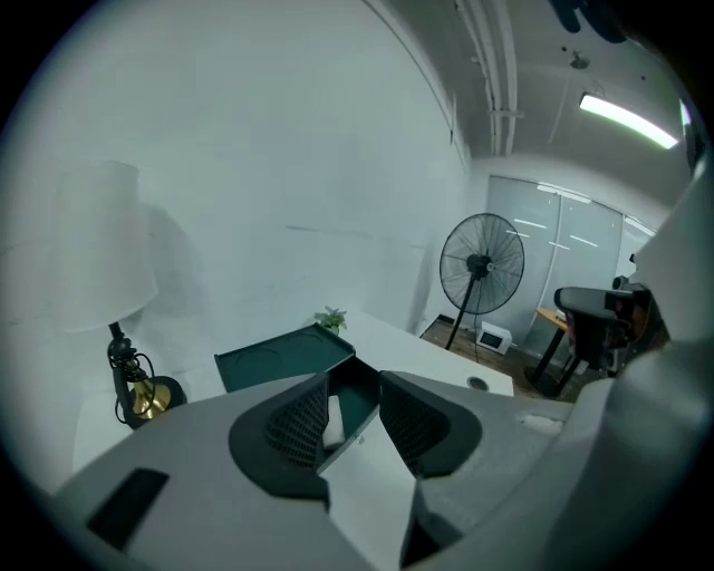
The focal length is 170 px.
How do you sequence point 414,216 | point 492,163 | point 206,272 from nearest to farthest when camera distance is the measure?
point 206,272 → point 414,216 → point 492,163

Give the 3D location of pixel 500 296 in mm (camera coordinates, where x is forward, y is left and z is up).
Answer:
(1097, -1127, -80)

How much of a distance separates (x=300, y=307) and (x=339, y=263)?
188 mm

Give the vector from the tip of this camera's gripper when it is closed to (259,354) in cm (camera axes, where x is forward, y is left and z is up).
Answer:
(18.1, 20.2, -8.1)

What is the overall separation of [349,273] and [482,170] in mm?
2997

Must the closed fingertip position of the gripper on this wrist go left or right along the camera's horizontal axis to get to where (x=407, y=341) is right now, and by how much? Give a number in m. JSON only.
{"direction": "right", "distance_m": 0.163}

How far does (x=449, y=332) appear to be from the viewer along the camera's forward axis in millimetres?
2303

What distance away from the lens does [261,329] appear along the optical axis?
0.39 metres

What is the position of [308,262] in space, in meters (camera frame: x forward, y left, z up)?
(0.450, 0.136, 0.065)

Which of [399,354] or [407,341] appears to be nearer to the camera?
[399,354]

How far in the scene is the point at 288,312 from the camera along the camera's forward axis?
43.8cm

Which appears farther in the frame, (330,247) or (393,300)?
(393,300)

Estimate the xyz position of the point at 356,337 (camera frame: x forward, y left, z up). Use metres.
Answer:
(0.534, 0.005, -0.168)

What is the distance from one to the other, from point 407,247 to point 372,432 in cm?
86.7

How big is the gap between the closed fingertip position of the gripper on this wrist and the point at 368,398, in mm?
282

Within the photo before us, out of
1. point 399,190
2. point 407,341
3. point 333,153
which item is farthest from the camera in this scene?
point 399,190

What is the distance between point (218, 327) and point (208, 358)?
0.266ft

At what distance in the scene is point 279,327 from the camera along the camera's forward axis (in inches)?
16.77

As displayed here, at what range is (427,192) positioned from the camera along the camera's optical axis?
0.96 m

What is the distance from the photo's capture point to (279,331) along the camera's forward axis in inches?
16.82

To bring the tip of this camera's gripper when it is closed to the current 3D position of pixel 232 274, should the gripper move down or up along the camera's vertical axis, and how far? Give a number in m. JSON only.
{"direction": "up", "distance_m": 0.077}

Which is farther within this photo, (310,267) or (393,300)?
(393,300)

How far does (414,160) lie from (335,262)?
724 mm

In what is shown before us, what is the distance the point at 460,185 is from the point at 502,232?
1016 millimetres

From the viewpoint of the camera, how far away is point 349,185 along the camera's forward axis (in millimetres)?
482

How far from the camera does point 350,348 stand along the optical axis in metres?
0.34

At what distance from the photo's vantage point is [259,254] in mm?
342
